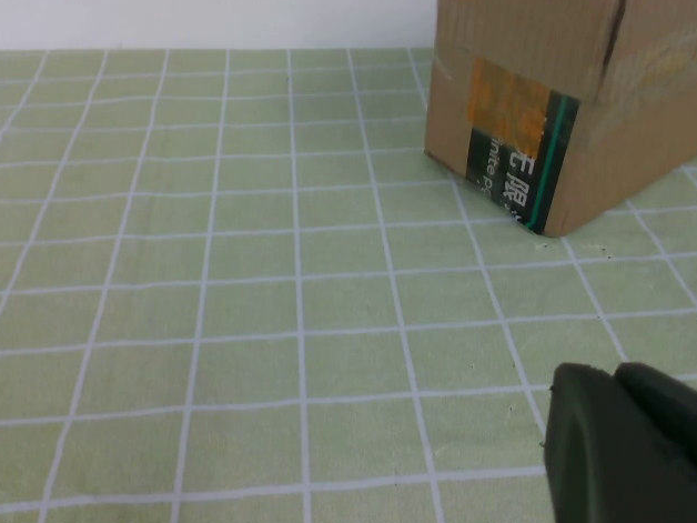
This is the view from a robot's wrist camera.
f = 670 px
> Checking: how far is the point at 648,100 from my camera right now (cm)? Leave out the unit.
37.5
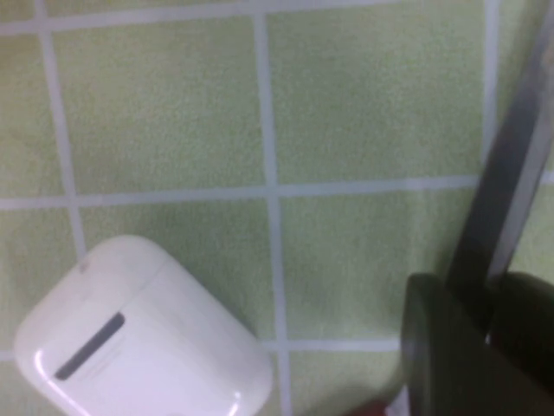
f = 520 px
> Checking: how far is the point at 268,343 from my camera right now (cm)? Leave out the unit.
13.7
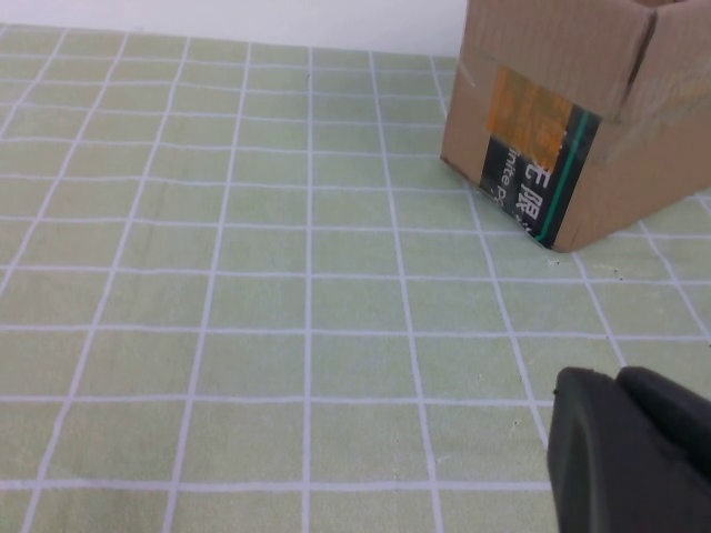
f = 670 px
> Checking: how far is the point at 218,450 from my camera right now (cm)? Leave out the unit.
29.0
